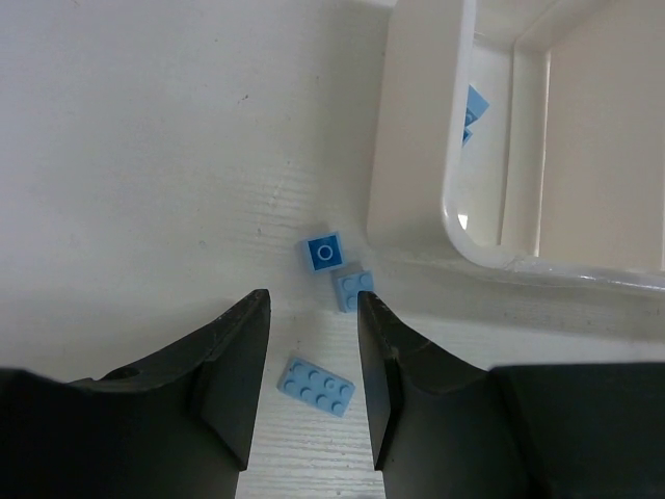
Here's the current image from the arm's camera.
[request] I'm about to grab the flat light blue lego @ 316,388. How wide is it?
Options: 16 millimeters | 30 millimeters | 97 millimeters | 54 millimeters
[reply] 16 millimeters
[request] Estimate the actual length of the flat light blue lego @ 316,388.
Options: 16 millimeters | 34 millimeters
[reply] 34 millimeters
